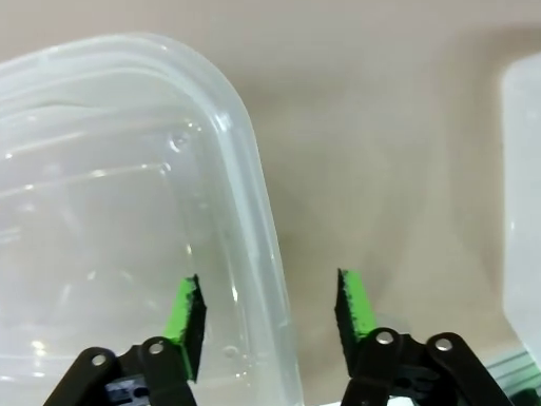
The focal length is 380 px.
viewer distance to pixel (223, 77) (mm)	174
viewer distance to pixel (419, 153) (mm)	188
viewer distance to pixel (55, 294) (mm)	201
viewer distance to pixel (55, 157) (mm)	179
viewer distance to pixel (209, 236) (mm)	195
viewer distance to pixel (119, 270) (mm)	198
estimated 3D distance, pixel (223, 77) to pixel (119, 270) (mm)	117
